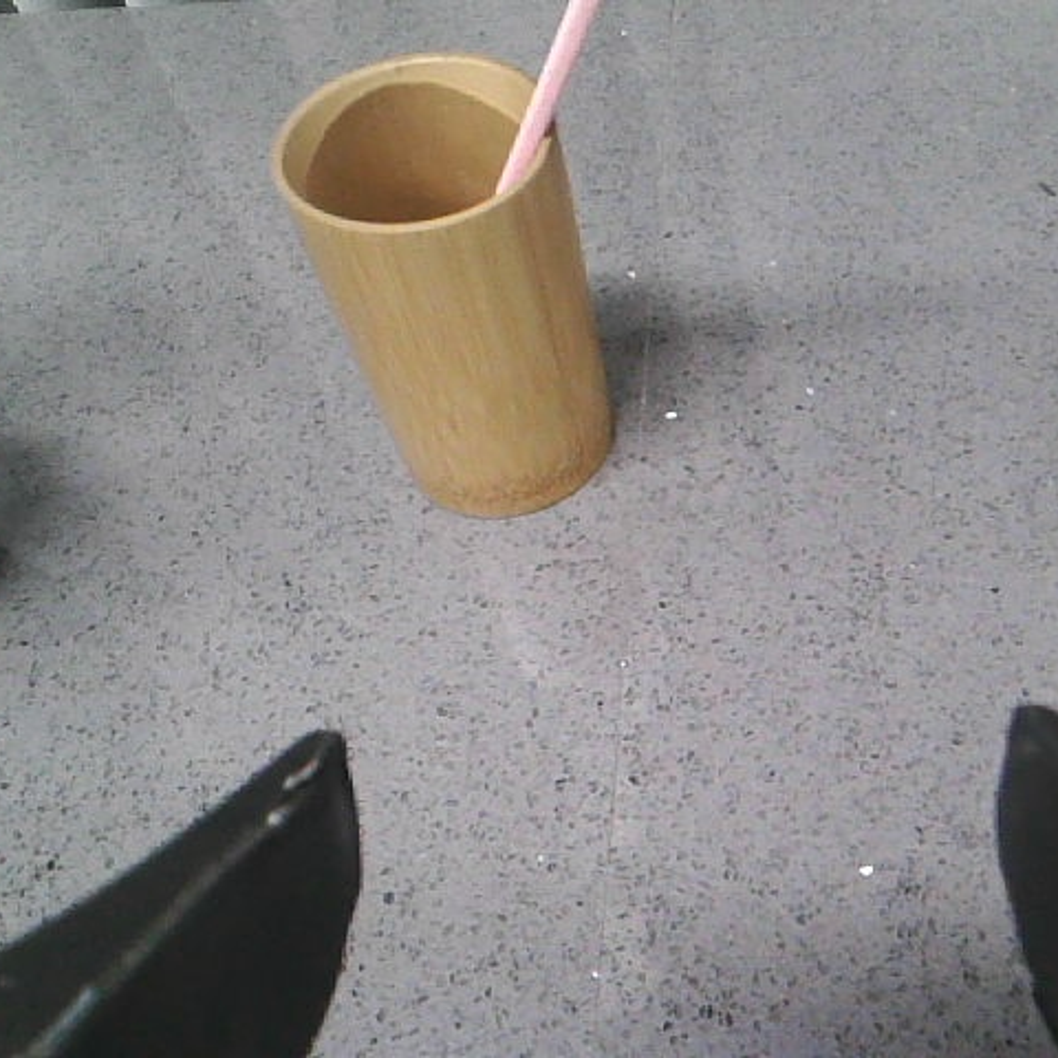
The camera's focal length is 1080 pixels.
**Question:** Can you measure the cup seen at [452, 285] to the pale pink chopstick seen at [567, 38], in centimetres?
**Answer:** 7.0

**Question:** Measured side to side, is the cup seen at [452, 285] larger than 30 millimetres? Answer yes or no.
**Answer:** Yes.

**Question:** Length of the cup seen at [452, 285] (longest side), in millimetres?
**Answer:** 147

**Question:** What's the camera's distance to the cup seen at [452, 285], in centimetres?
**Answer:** 29.5

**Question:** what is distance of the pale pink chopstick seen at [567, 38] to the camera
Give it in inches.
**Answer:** 10.8

